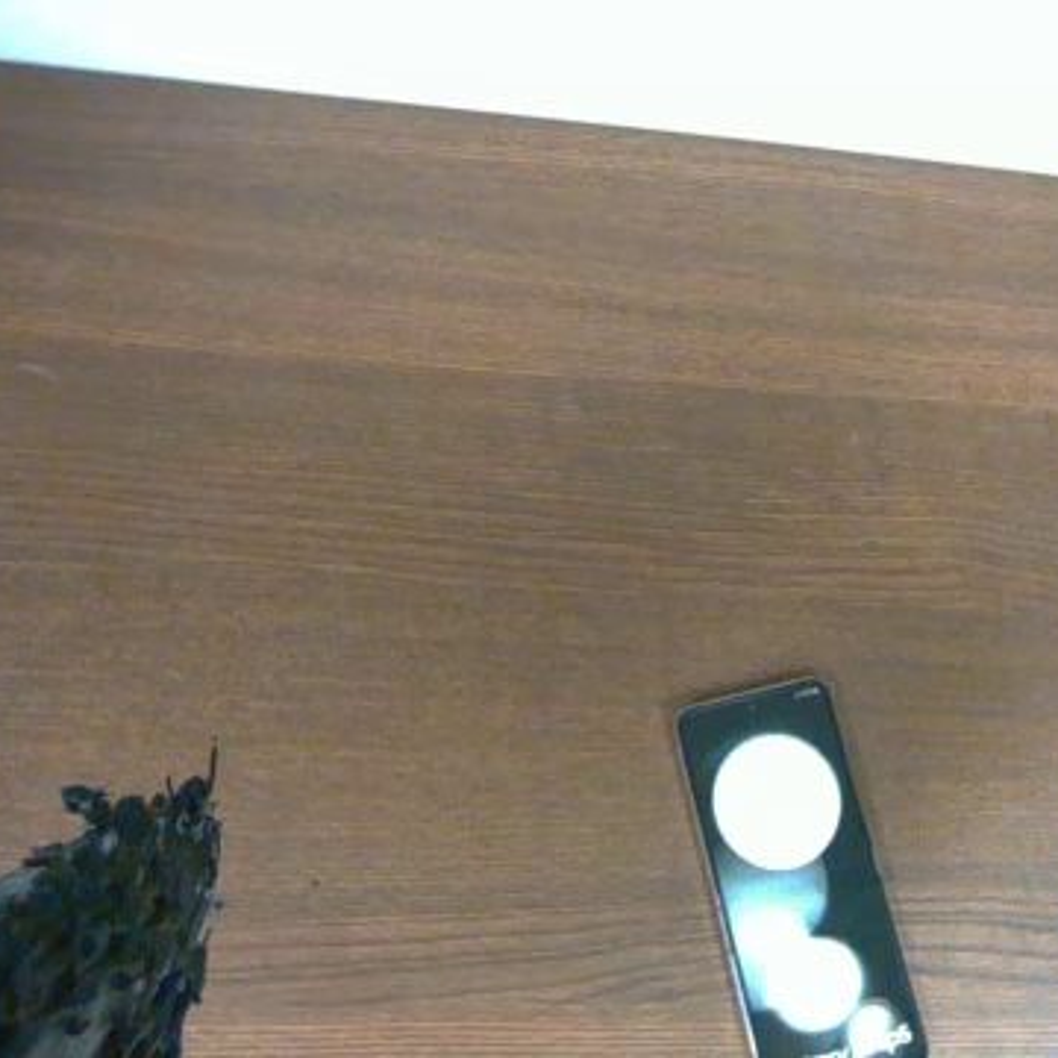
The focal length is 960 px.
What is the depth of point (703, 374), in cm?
47.2
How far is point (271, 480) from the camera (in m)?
0.426
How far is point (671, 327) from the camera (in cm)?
47.7
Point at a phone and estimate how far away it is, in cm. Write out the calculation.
Location: (821, 968)
Endpoints: (718, 906), (874, 862)
Span in pixels = sqrt((874 - 718)^2 + (906 - 862)^2) = 162 px
Actual span: about 7.0 cm
Distance from the camera = focal length * actual span / span in pixels = 960 * 7.0 / 162 = 41.5 cm
